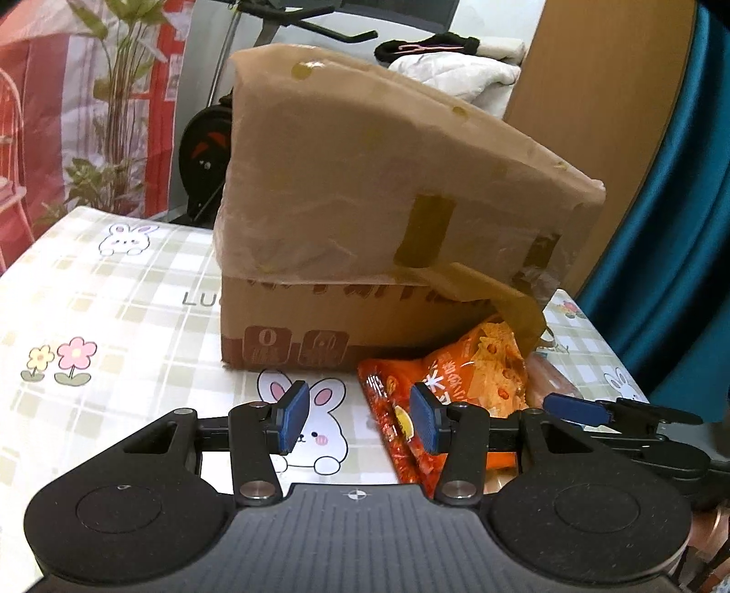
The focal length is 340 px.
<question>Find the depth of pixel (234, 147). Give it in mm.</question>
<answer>approximately 156 millimeters</answer>
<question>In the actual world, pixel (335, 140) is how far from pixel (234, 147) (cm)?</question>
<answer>approximately 5.3 centimeters</answer>
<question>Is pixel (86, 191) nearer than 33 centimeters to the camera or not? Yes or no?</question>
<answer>no</answer>
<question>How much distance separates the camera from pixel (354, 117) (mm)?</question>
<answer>approximately 156 millimeters</answer>
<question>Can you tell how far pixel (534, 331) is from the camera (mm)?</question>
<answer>approximately 256 millimeters</answer>
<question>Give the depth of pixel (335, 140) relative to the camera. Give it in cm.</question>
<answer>approximately 16.2 centimeters</answer>
